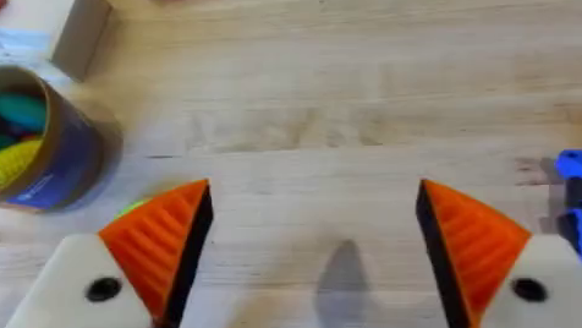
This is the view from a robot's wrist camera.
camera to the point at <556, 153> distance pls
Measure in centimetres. ~39.4 cm
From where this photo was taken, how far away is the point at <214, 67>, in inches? ~20.1 in
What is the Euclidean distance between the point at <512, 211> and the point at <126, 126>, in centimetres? ~40.8 cm
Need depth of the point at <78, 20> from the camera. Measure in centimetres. ~53.0 cm
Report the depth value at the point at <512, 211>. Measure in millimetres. ~389 mm
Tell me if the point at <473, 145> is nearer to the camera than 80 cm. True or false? True
